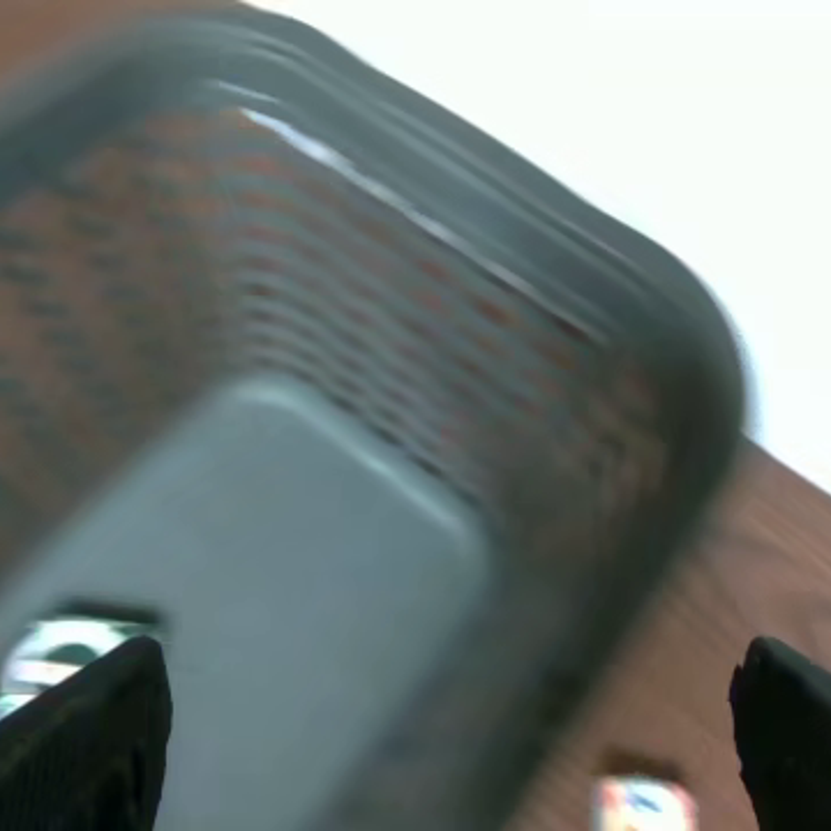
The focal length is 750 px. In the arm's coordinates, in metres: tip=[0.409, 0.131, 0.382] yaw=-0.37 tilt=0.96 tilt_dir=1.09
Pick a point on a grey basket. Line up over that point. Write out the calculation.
Grey basket: pixel (206, 356)
Where the gripper would land: (336, 790)
Offset right in the image ≈ -0.099 m
Offset up in the image ≈ 0.239 m
Image right, in the arm's axes = (cos(yaw), sin(yaw)) = (cos(-0.37), sin(-0.37)) = (0.932, -0.362)
Image up, in the arm's axes = (-sin(yaw), cos(yaw)) = (0.362, 0.932)
Move = offset right * image right + offset up * image up = -0.099 * (0.932, -0.362) + 0.239 * (0.362, 0.932) = (-0.006, 0.259) m
Target = tip + move = (0.409, 0.131) + (-0.006, 0.259) = (0.403, 0.390) m
Distance to move = sqrt((-0.006)^2 + 0.259^2) = 0.259 m
Lined up before the move (within 0.02 m)? 0.259 >= 0.02, so no
